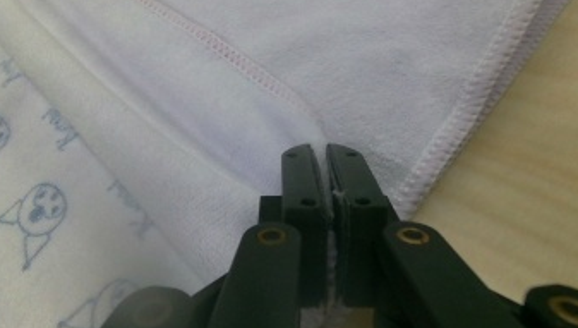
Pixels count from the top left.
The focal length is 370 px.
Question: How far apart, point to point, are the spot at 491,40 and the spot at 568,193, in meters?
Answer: Estimated: 0.047 m.

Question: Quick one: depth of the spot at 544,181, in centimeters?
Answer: The camera is 10.5 cm from the spot at 544,181.

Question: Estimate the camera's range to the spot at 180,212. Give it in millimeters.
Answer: 109 mm.

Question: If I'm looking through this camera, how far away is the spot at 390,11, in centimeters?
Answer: Somewhere near 13.1 cm.

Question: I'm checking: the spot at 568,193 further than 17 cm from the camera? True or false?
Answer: false

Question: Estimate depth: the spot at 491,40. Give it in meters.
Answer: Roughly 0.102 m.

